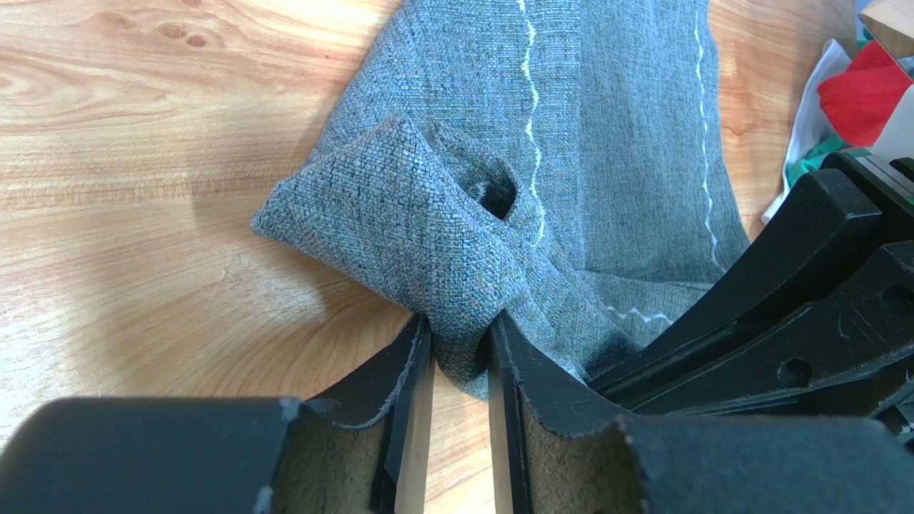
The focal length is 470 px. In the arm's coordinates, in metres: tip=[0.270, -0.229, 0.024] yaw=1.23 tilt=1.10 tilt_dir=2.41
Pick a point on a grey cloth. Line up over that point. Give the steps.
Grey cloth: pixel (509, 186)
Where the gripper would land: (433, 318)
Gap right in the picture ≈ 0.025 m
Gap up in the picture ≈ 0.049 m
Picture right, in the arm's axes = (cos(yaw), sin(yaw)) = (cos(1.23), sin(1.23)) = (0.334, 0.942)
Picture up, in the arm's axes = (-sin(yaw), cos(yaw)) = (-0.942, 0.334)
Move = gap right × picture right + gap up × picture up = 0.025 × (0.334, 0.942) + 0.049 × (-0.942, 0.334) = (-0.038, 0.040) m
Goal = tip + move = (0.270, -0.229) + (-0.038, 0.040) = (0.232, -0.189) m
Distance to move = √((-0.038)² + 0.040²) = 0.055 m
Already lined up (within 0.02 m)? 0.055 ≥ 0.02, so no
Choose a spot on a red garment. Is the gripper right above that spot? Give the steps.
Red garment: pixel (861, 93)
Where the gripper would land: (433, 318)
Gap right in the picture ≈ 0.355 m
Gap up in the picture ≈ 0.167 m
Picture right, in the arm's axes = (cos(yaw), sin(yaw)) = (cos(1.23), sin(1.23)) = (0.334, 0.942)
Picture up, in the arm's axes = (-sin(yaw), cos(yaw)) = (-0.942, 0.334)
Move = gap right × picture right + gap up × picture up = 0.355 × (0.334, 0.942) + 0.167 × (-0.942, 0.334) = (-0.039, 0.390) m
Goal = tip + move = (0.270, -0.229) + (-0.039, 0.390) = (0.231, 0.161) m
Distance to move = √((-0.039)² + 0.390²) = 0.392 m
Lined up (within 0.02 m)? 0.392 ≥ 0.02, so no
